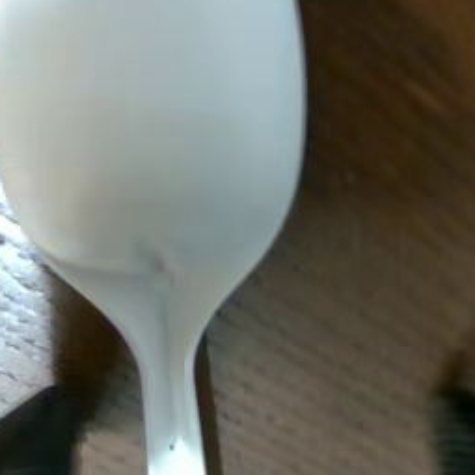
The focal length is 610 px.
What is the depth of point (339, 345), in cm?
9.2
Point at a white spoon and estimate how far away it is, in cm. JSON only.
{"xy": [138, 34], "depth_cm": 6.5}
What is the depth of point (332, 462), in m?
0.10
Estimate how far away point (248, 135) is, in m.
0.07
